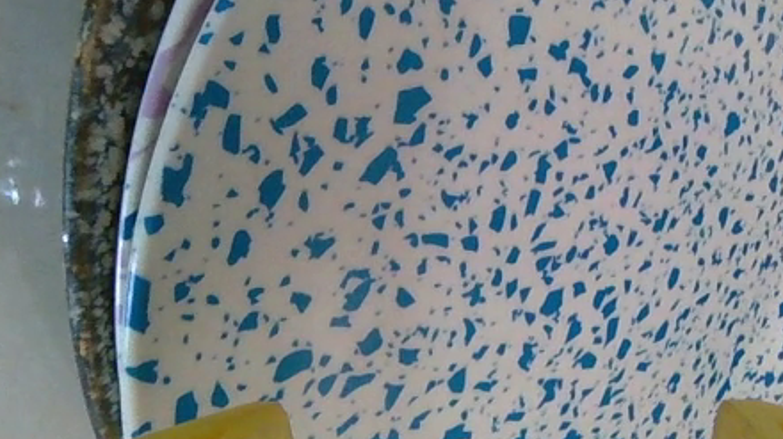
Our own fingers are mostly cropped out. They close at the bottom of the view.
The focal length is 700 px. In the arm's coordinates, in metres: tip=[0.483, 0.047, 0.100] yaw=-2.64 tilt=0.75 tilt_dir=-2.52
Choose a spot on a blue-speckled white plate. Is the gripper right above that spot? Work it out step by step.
Blue-speckled white plate: at (525, 105)
Where the gripper would land: (329, 308)
Offset right in the picture ≈ 0.047 m
Offset up in the picture ≈ 0.028 m
Picture right, in the arm's axes = (cos(yaw), sin(yaw)) = (cos(-2.64), sin(-2.64)) = (-0.877, -0.481)
Picture up, in the arm's axes = (-sin(yaw), cos(yaw)) = (0.481, -0.877)
Move = offset right × picture right + offset up × picture up = 0.047 × (-0.877, -0.481) + 0.028 × (0.481, -0.877) = (-0.028, -0.047) m
Target = tip + move = (0.483, 0.047) + (-0.028, -0.047) = (0.455, 0.000) m
Distance to move = √((-0.028)² + (-0.047)²) = 0.055 m
Lined up (within 0.02 m)? 0.055 ≥ 0.02, so no
